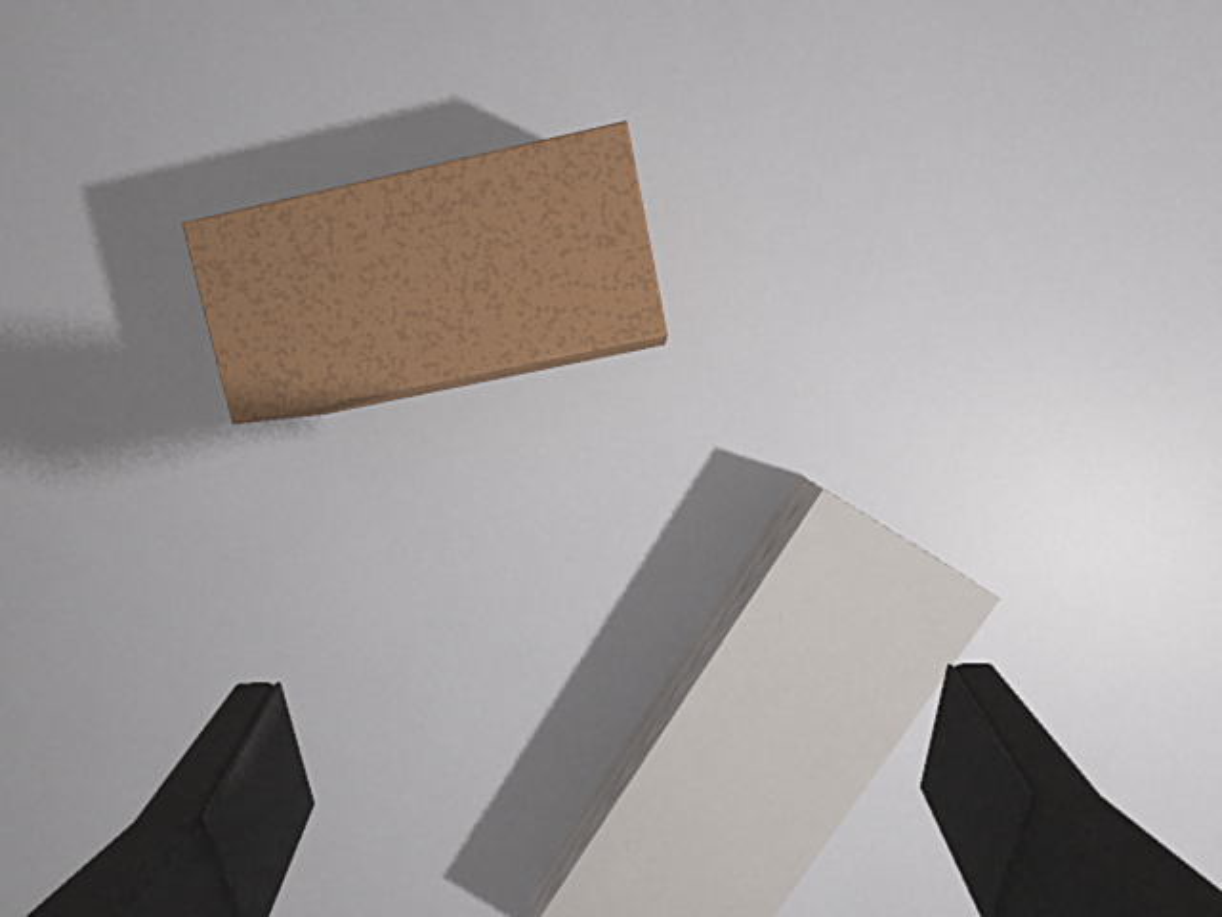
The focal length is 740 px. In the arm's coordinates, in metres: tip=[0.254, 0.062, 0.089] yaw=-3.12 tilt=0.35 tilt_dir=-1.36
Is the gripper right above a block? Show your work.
Block: at (768, 721)
Where the gripper would land: (639, 517)
Error right in the picture: about 0.040 m
Error up in the picture: about -0.057 m
Picture right, in the arm's axes = (cos(yaw), sin(yaw)) = (cos(-3.12), sin(-3.12)) = (-1.000, -0.022)
Picture up, in the arm's axes = (-sin(yaw), cos(yaw)) = (0.022, -1.000)
Move = error right * picture right + error up * picture up = 0.040 * (-1.000, -0.022) + (-0.057) * (0.022, -1.000) = (-0.041, 0.056) m
Goal = tip + move = (0.254, 0.062) + (-0.041, 0.056) = (0.213, 0.118) m
Length of the move = sqrt((-0.041)^2 + 0.056^2) = 0.069 m
Lined up (within 0.02 m)? 0.069 >= 0.02, so no
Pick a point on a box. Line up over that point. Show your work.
Box: at (430, 277)
Where the gripper would land: (639, 517)
Error right in the picture: about -0.051 m
Error up in the picture: about 0.075 m
Picture right, in the arm's axes = (cos(yaw), sin(yaw)) = (cos(-3.12), sin(-3.12)) = (-1.000, -0.022)
Picture up, in the arm's axes = (-sin(yaw), cos(yaw)) = (0.022, -1.000)
Move = error right * picture right + error up * picture up = -0.051 * (-1.000, -0.022) + 0.075 * (0.022, -1.000) = (0.053, -0.074) m
Goal = tip + move = (0.254, 0.062) + (0.053, -0.074) = (0.307, -0.012) m
Length of the move = sqrt(0.053^2 + (-0.074)^2) = 0.091 m
Already lined up (within 0.02 m)? 0.091 >= 0.02, so no
